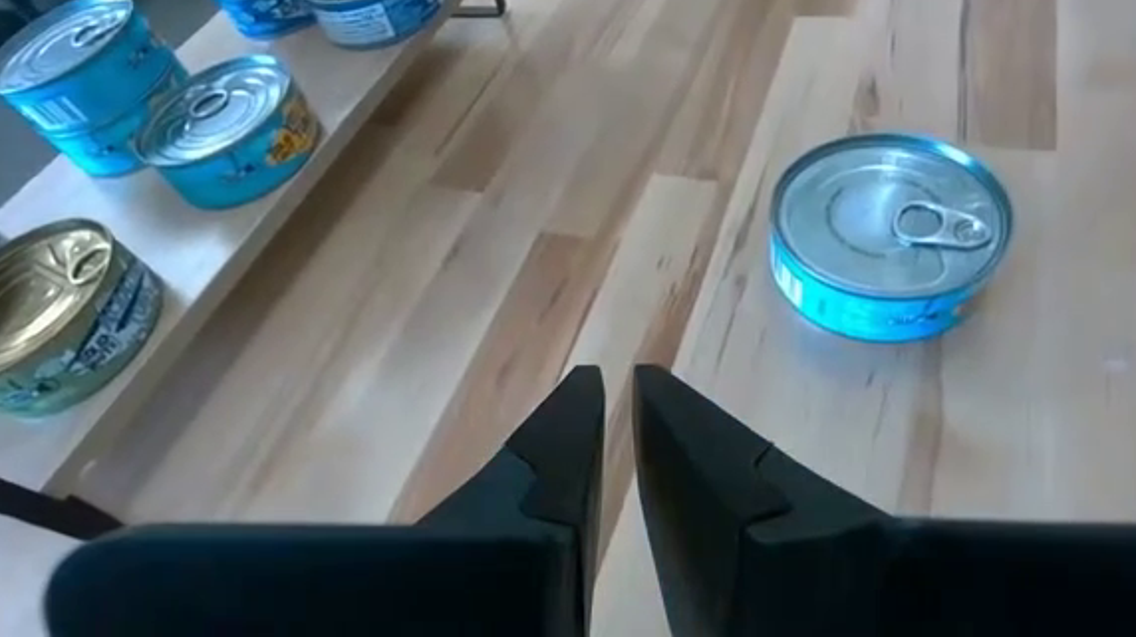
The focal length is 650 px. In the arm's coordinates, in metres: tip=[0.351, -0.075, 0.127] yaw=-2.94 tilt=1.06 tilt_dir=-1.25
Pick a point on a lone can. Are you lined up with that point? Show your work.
Lone can: at (894, 237)
Going straight down, the gripper lands at: (687, 602)
Error right in the image ~ 0.095 m
Error up in the image ~ 0.113 m
Image right, in the arm's axes = (cos(yaw), sin(yaw)) = (cos(-2.94), sin(-2.94)) = (-0.980, -0.200)
Image up, in the arm's axes = (-sin(yaw), cos(yaw)) = (0.200, -0.980)
Move = error right * image right + error up * image up = 0.095 * (-0.980, -0.200) + 0.113 * (0.200, -0.980) = (-0.071, -0.130) m
Target = tip + move = (0.351, -0.075) + (-0.071, -0.130) = (0.280, -0.205) m
Distance to move = sqrt((-0.071)**2 + (-0.130)**2) = 0.148 m
Lined up (within 0.02 m)? 0.148 >= 0.02, so no
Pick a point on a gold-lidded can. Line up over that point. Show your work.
Gold-lidded can: at (14, 316)
Going straight down, the gripper lands at: (687, 602)
Error right in the image ~ -0.252 m
Error up in the image ~ 0.101 m
Image right, in the arm's axes = (cos(yaw), sin(yaw)) = (cos(-2.94), sin(-2.94)) = (-0.980, -0.200)
Image up, in the arm's axes = (-sin(yaw), cos(yaw)) = (0.200, -0.980)
Move = error right * image right + error up * image up = -0.252 * (-0.980, -0.200) + 0.101 * (0.200, -0.980) = (0.267, -0.049) m
Target = tip + move = (0.351, -0.075) + (0.267, -0.049) = (0.618, -0.124) m
Distance to move = sqrt(0.267**2 + (-0.049)**2) = 0.271 m
Already lined up (within 0.02 m)? 0.271 >= 0.02, so no
